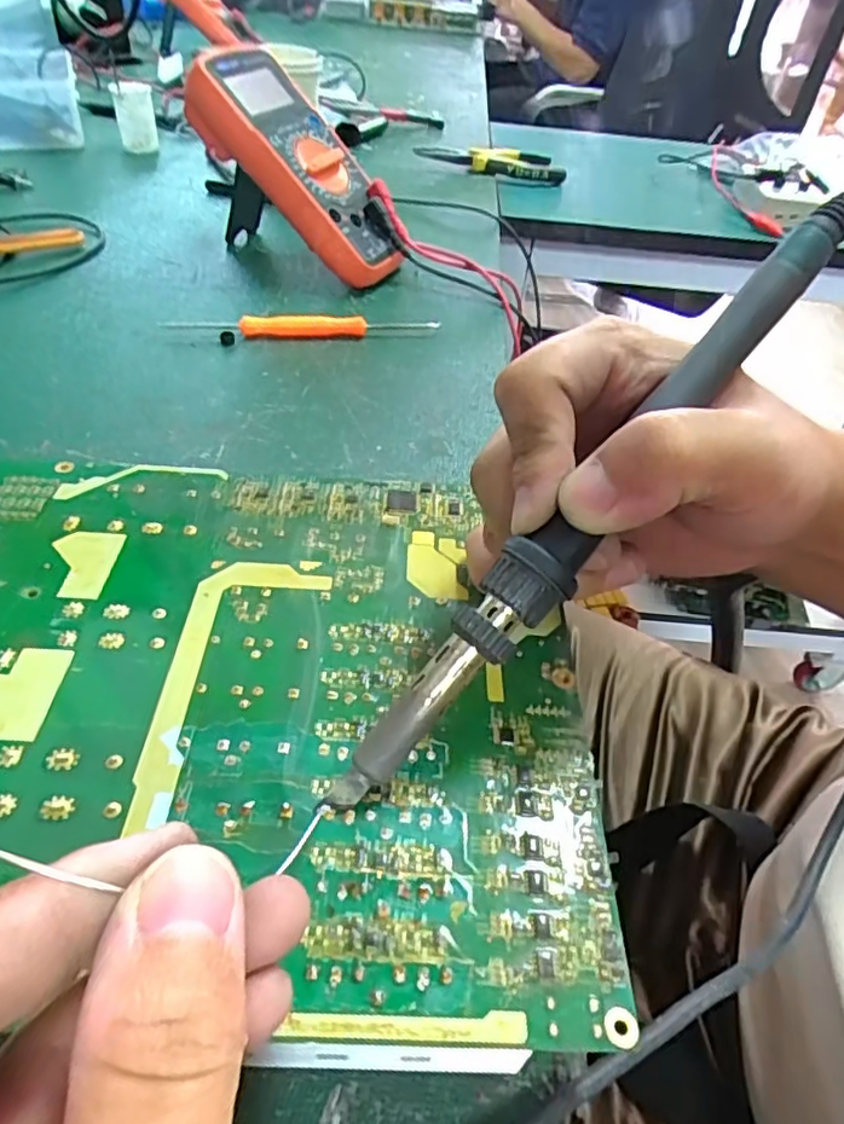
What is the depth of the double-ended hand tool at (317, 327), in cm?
43.8
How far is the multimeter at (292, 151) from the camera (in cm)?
48.1
